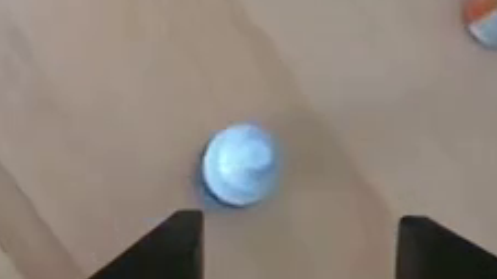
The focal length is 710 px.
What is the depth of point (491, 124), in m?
0.212
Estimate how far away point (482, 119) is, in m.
0.211
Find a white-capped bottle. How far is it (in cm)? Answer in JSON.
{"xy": [240, 168], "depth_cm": 15.6}
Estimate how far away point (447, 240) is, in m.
0.094
